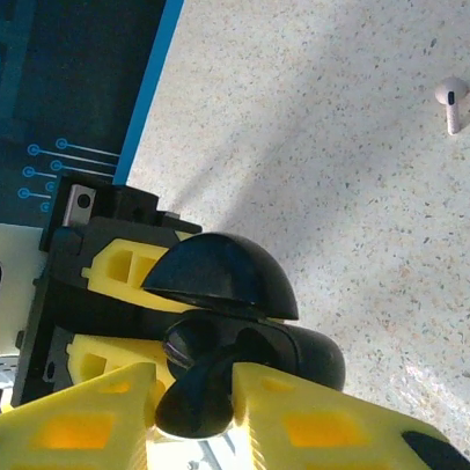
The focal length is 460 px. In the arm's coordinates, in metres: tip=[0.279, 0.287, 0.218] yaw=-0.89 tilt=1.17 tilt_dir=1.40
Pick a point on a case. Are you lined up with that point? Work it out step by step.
Case: at (302, 355)
Spot straight below the gripper: (194, 383)
Gap right in the image ≈ 0.006 m
Gap up in the image ≈ 0.006 m
Image right, in the arm's axes = (cos(yaw), sin(yaw)) = (cos(-0.89), sin(-0.89)) = (0.629, -0.777)
Image up, in the arm's axes = (-sin(yaw), cos(yaw)) = (0.777, 0.629)
Move = gap right · image right + gap up · image up = 0.006 · (0.629, -0.777) + 0.006 · (0.777, 0.629) = (0.008, -0.001) m
Goal = tip + move = (0.279, 0.287) + (0.008, -0.001) = (0.287, 0.286) m
Length of the move = √(0.008² + (-0.001)²) = 0.008 m
Lined up (within 0.02 m)? 0.008 < 0.02, so yes
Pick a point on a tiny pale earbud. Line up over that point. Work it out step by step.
Tiny pale earbud: at (450, 96)
Spot straight below the gripper: (194, 383)
Gap right in the image ≈ -0.027 m, ignoring height (the point only appears right of the landing spot because of the viewpoint)
Gap up in the image ≈ 0.146 m
Image right, in the arm's axes = (cos(yaw), sin(yaw)) = (cos(-0.89), sin(-0.89)) = (0.629, -0.777)
Image up, in the arm's axes = (-sin(yaw), cos(yaw)) = (0.777, 0.629)
Move = gap right · image right + gap up · image up = -0.027 · (0.629, -0.777) + 0.146 · (0.777, 0.629) = (0.096, 0.113) m
Goal = tip + move = (0.279, 0.287) + (0.096, 0.113) = (0.375, 0.400) m
Length of the move = √(0.096² + 0.113²) = 0.148 m
Already lined up (within 0.02 m)? 0.148 ≥ 0.02, so no
